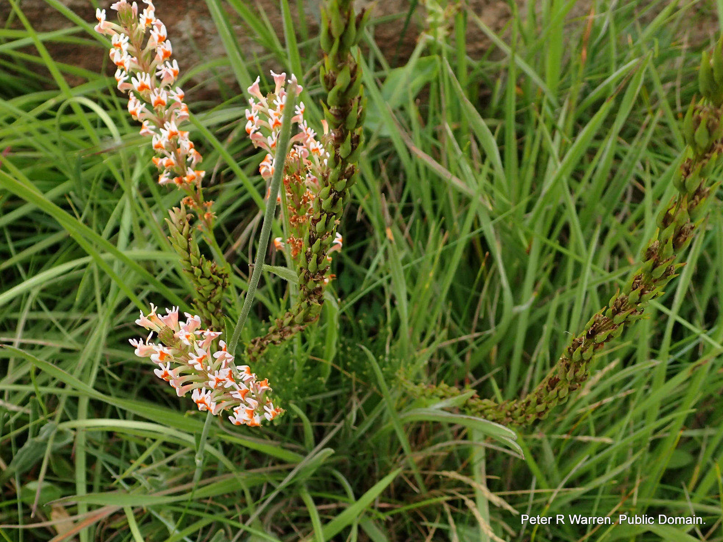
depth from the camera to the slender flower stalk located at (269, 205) around 24.8 centimetres
